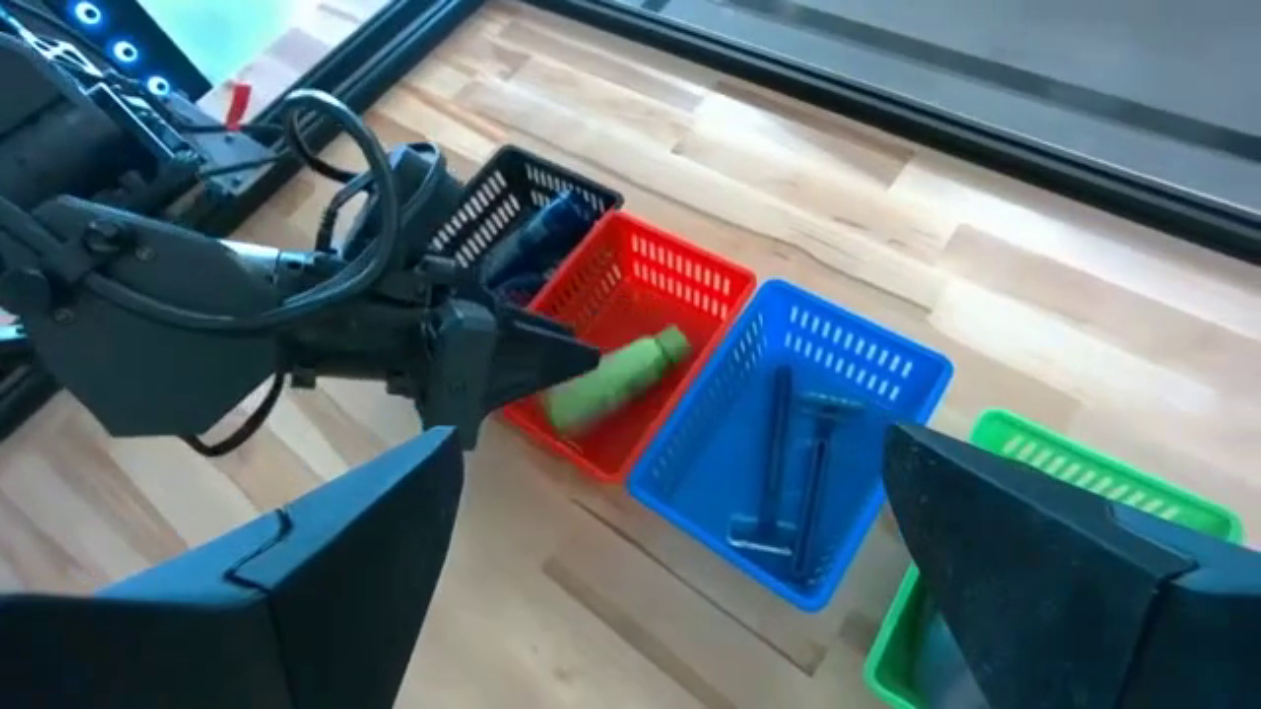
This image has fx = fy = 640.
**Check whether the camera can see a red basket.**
Yes

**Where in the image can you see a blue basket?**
[828, 444]

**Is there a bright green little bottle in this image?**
Yes

